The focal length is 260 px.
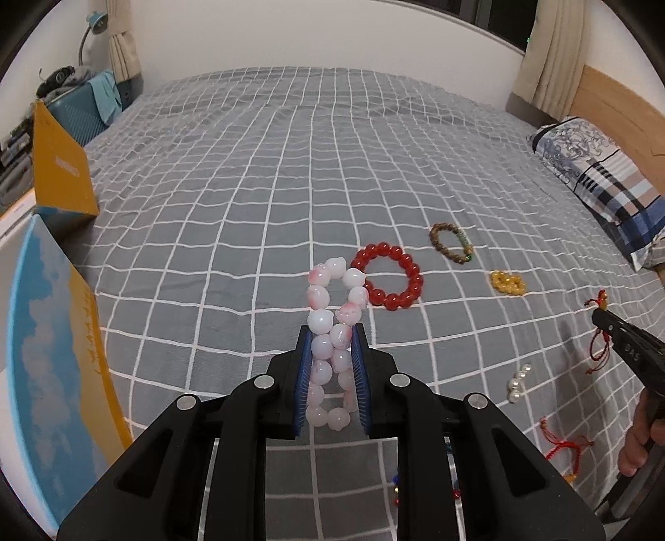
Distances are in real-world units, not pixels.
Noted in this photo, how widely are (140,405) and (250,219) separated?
0.731 feet

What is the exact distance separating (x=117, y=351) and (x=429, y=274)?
1.012 feet

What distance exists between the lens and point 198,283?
21.2 centimetres

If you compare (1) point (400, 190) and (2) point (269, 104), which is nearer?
(1) point (400, 190)

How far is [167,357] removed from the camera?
0.17m

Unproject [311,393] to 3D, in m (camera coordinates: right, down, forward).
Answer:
(-0.010, 0.058, 0.114)

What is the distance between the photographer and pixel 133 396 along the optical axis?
13.9cm

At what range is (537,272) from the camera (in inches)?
10.54

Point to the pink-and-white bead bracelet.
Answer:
[333, 329]

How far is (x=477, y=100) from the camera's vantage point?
846 mm

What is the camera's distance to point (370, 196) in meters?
0.33

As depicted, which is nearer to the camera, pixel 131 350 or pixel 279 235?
pixel 131 350

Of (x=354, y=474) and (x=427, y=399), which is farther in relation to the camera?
(x=354, y=474)

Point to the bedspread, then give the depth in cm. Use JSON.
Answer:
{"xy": [249, 208], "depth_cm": 29.0}

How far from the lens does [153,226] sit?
0.841ft

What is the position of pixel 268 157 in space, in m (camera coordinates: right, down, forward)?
(-0.105, -0.195, 0.392)

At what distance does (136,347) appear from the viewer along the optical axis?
0.16 m

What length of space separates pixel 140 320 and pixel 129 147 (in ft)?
1.87

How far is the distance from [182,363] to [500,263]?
0.35 m
